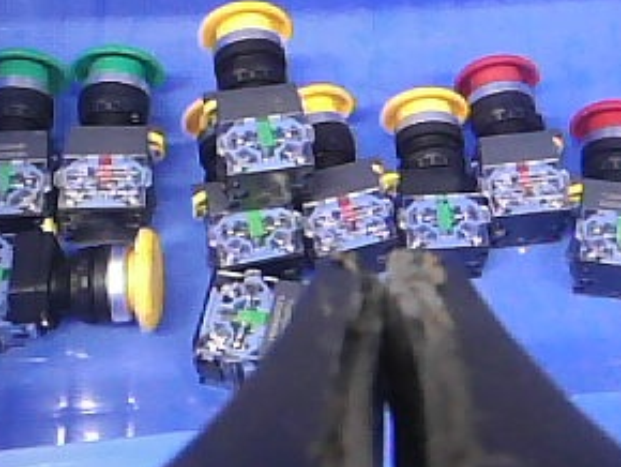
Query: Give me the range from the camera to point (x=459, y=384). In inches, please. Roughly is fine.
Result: 4 in
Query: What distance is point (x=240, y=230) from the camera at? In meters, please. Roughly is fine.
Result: 0.41 m
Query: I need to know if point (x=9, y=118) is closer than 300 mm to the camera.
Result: no
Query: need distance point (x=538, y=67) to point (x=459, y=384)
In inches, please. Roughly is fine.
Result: 16 in
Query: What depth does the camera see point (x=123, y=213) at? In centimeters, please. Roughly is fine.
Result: 41 cm
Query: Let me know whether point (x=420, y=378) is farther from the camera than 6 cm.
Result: yes
